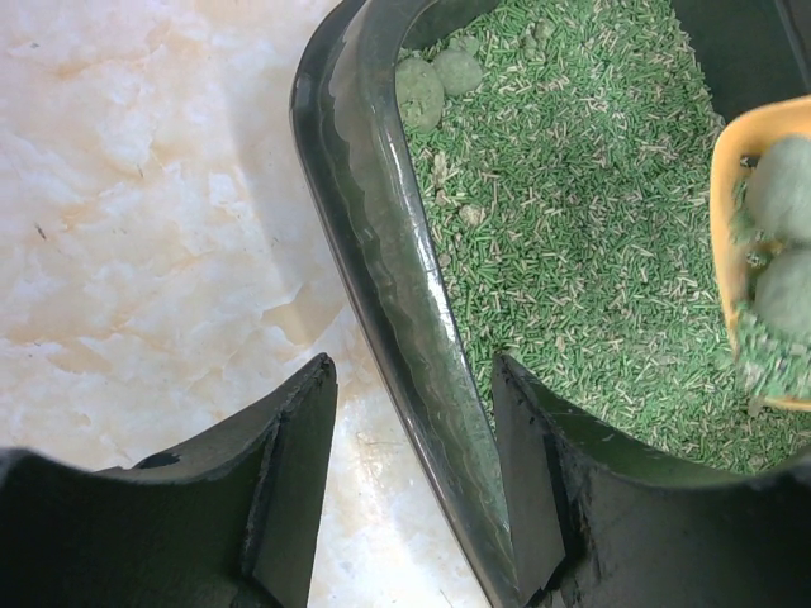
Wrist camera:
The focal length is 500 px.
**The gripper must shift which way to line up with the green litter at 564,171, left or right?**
right

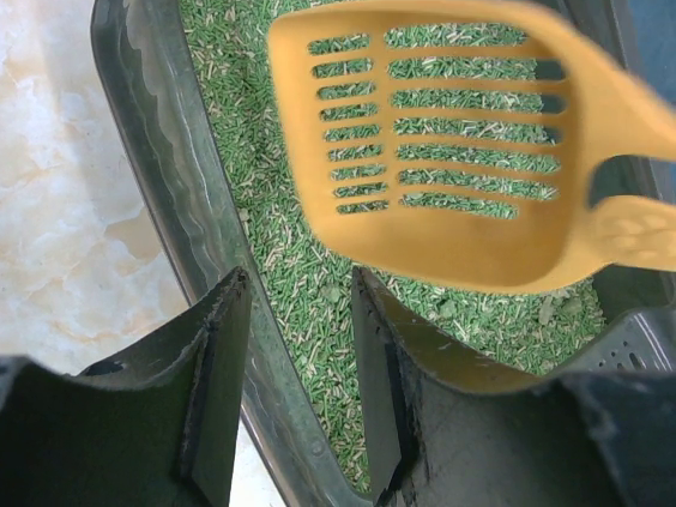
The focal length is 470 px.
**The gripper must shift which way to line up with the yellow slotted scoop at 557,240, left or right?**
right

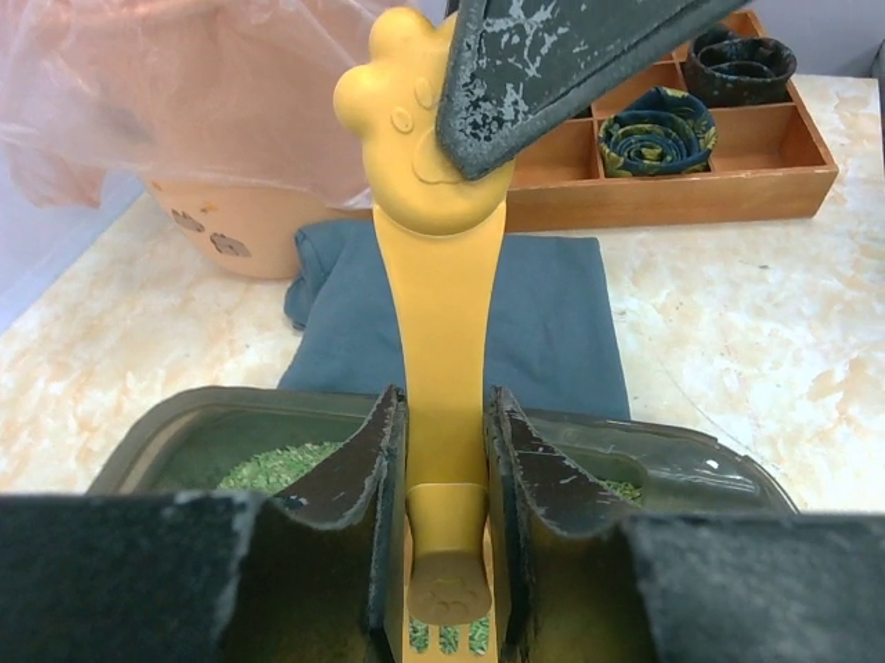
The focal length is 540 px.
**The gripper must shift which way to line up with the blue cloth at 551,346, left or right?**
right

